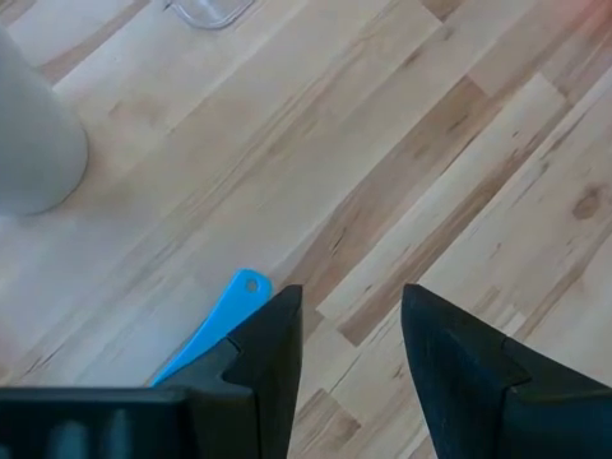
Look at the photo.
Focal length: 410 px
depth to point x=473, y=166 (cm):
34.0
point x=402, y=86 camera distance (cm):
34.3
point x=571, y=35 distance to camera (cm):
35.6
point x=64, y=93 z distance from camera (cm):
32.6
point x=580, y=61 range from camera (cm):
35.5
